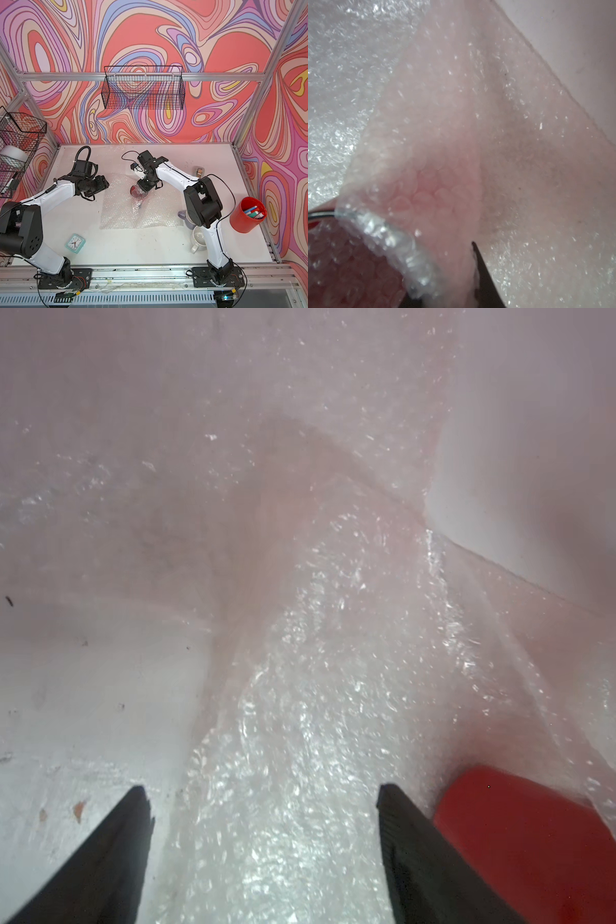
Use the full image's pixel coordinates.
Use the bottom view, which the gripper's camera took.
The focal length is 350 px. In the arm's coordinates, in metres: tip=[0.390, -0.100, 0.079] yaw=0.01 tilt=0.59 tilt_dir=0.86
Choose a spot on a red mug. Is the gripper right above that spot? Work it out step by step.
Red mug: at (526, 841)
Spot straight below the gripper: (203, 729)
Gap right in the image ~ 0.139 m
Gap up in the image ~ -0.053 m
Image right, in the arm's axes = (cos(yaw), sin(yaw)) = (cos(0.01), sin(0.01)) = (1.000, 0.010)
Image up, in the arm's axes = (-sin(yaw), cos(yaw)) = (-0.010, 1.000)
Move = gap right * image right + gap up * image up = 0.139 * (1.000, 0.010) + (-0.053) * (-0.010, 1.000) = (0.140, -0.052) m
Target = tip + move = (0.390, -0.100) + (0.140, -0.052) = (0.530, -0.152) m
Distance to move = sqrt(0.140**2 + (-0.052)**2) = 0.149 m
Lined up (within 0.02 m)? 0.149 >= 0.02, so no
